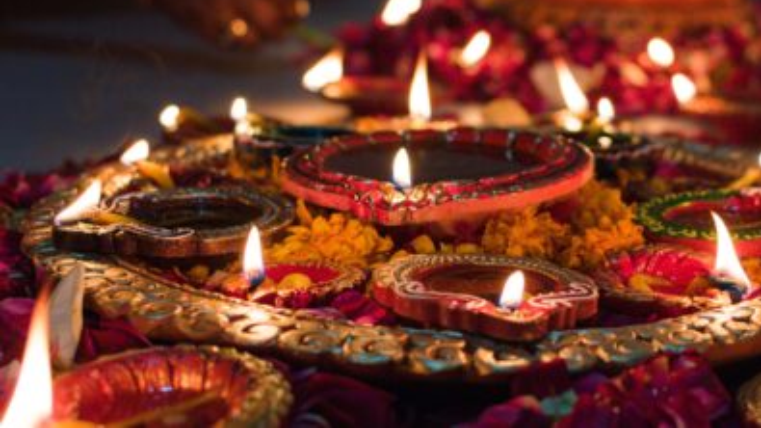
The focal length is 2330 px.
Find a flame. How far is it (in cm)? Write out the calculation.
Position in the image: (727, 255)
Opposite edges: (711, 213), (746, 290)
Size in pixels = √((746 − 711)² + (290 − 213)²) = 85 px
Real size ≈ 3.1 cm
Distance from the camera = focal length × real size ÷ size in pixels = 2330 × 3.1 ÷ 85 = 85.0 cm
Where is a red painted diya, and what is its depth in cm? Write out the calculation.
Position in the image: (436, 174)
Opposite edges: (282, 182), (590, 166)
Size in pixels = √((590 − 282)² + (182 − 166)²) = 308 px
Real size ≈ 12.1 cm
Distance from the camera = focal length × real size ÷ size in pixels = 2330 × 12.1 ÷ 308 = 91.5 cm
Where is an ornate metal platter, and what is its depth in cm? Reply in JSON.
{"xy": [471, 353], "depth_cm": 77.7}
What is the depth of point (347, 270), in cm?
85.8
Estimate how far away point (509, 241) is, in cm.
88.3
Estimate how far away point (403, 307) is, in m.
0.803
